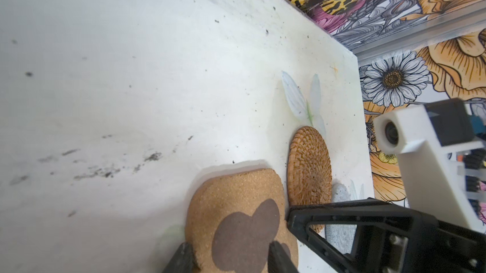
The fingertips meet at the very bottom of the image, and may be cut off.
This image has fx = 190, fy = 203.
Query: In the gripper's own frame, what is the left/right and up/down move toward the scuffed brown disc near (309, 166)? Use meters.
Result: 0.084m to the right / 0.021m down
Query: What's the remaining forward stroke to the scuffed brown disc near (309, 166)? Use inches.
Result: 4.3in
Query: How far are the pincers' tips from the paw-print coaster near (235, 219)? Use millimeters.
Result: 24mm
